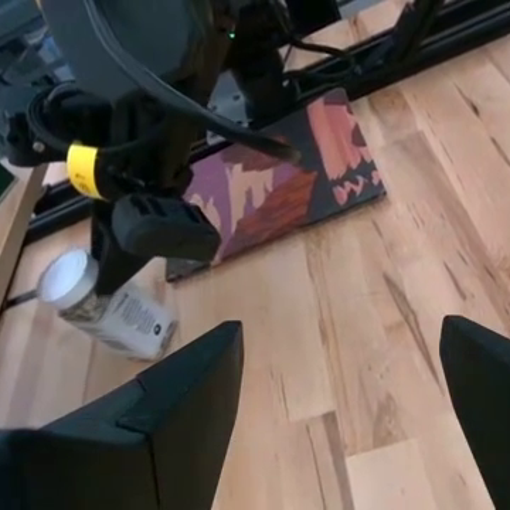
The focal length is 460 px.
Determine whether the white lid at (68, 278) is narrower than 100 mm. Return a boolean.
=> true
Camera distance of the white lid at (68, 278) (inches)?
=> 12.4
